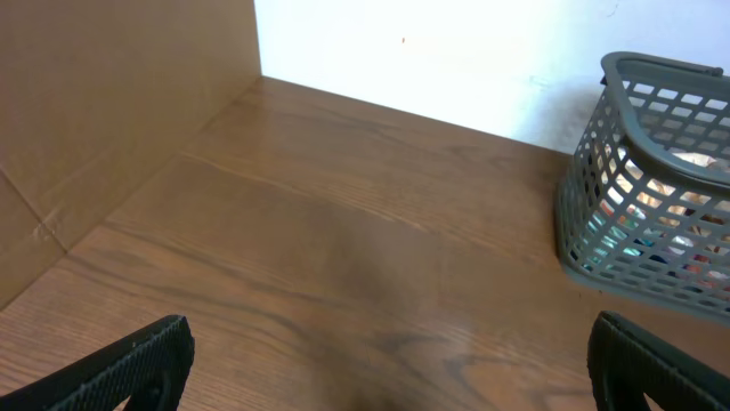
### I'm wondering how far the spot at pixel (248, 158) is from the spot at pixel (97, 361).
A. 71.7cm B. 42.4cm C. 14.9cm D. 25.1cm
A

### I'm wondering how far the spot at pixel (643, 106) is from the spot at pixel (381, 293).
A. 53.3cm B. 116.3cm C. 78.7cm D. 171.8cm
A

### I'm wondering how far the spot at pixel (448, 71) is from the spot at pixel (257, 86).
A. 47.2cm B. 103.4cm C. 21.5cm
A

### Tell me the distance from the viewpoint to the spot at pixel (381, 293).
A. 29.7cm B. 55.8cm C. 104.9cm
B

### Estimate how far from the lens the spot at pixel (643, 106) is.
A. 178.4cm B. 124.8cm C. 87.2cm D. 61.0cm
D

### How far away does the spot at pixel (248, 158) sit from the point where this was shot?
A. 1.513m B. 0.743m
B

